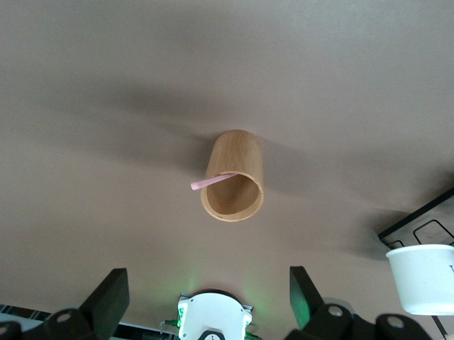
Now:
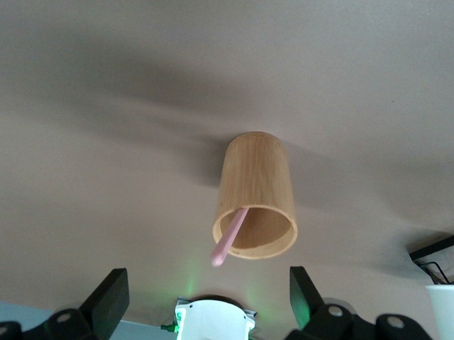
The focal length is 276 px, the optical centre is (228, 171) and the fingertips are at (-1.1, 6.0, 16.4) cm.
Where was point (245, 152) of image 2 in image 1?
[226, 142]
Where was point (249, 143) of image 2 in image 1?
[229, 137]
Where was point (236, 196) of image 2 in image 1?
[216, 168]
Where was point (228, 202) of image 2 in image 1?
[210, 173]
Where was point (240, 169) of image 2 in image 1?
[221, 153]
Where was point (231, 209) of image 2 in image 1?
[212, 176]
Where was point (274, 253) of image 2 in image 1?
[249, 215]
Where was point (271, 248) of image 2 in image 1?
[246, 212]
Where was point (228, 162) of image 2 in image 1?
[213, 151]
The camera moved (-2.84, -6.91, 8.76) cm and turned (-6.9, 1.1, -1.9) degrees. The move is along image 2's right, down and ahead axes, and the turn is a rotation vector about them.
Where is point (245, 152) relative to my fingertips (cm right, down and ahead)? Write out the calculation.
Match in image 1: (226, 142)
Lens distortion: small
Corrected for the turn = (226, 142) rotated by (6.9, -1.1, 1.9) degrees = (222, 108)
Parallax in y = 108 - 152 = -44 px
Pixels from centre = 108 - 171 = -63 px
Depth = (focal length * move down - pixels from centre * move ahead) / parallax = (276 * (-6.91) - (-63) * 8.76) / (-44) = (-1907.16 - (-551.88)) / (-44) = -1355.28 / (-44) = 30.8 cm
Right of the camera = (x - centre x) * depth / focal length = (245 - 228) * 30.8 / 276 = 1.9 cm
Down from the camera = (y - centre y) * depth / focal length = (152 - 171) * 30.8 / 276 = -2.1 cm
Offset = (right, down, depth) - fingertips = (1.9, -2.1, 30.8) - (-1.1, 6.0, 16.4) = (3.0, -8.1, 14.4) cm
Would closing now pinch that exact spot? no
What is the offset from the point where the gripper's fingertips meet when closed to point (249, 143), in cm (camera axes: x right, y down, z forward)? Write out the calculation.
Match in image 1: (229, 137)
Lens distortion: small
Corrected for the turn = (229, 137) rotated by (6.9, -1.1, 1.9) degrees = (225, 103)
Parallax in y = 103 - 143 = -40 px
Pixels from centre = 103 - 171 = -68 px
Depth = (focal length * move down - pixels from centre * move ahead) / parallax = (276 * (-6.91) - (-68) * 8.76) / (-40) = (-1907.16 - (-595.68)) / (-40) = -1311.48 / (-40) = 32.8 cm
Right of the camera = (x - centre x) * depth / focal length = (249 - 228) * 32.8 / 276 = 2.5 cm
Down from the camera = (y - centre y) * depth / focal length = (143 - 171) * 32.8 / 276 = -3.3 cm
Offset = (right, down, depth) - fingertips = (2.5, -3.3, 32.8) - (-1.1, 6.0, 16.4) = (3.6, -9.3, 16.4) cm
Would closing now pinch that exact spot? no
